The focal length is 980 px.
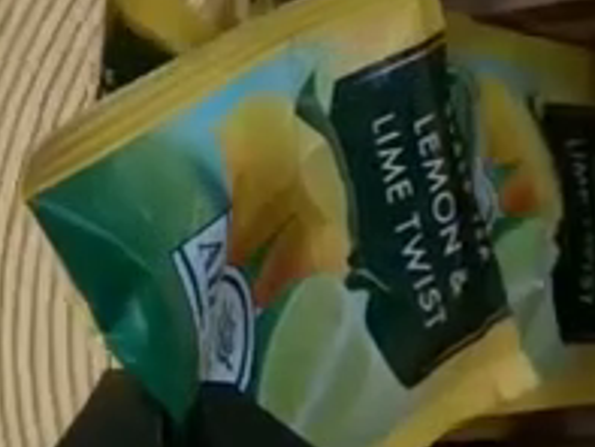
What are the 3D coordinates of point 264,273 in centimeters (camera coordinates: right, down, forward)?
(-0.4, 0.6, 11.1)

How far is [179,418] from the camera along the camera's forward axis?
9.6 cm

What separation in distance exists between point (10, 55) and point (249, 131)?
0.506 ft

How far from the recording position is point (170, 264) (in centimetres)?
10.1

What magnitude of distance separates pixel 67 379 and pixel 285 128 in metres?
0.138

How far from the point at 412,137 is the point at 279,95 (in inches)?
0.82

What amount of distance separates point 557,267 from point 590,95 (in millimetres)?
29

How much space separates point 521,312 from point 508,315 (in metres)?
0.021

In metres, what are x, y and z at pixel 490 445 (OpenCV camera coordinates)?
(0.029, 0.035, 0.162)

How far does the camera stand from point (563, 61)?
0.169 m

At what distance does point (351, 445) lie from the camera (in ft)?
0.394

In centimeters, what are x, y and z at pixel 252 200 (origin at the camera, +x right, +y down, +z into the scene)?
(-0.5, -0.2, 11.0)

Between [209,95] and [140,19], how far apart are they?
0.058 feet

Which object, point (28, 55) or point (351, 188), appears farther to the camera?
point (28, 55)

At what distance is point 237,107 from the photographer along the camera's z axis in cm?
10.9

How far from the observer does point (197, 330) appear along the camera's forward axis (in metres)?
0.103

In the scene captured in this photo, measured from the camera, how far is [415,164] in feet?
0.413

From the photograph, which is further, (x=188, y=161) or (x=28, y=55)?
(x=28, y=55)

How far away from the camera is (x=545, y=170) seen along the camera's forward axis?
6.45 inches

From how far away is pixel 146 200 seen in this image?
10.0 cm
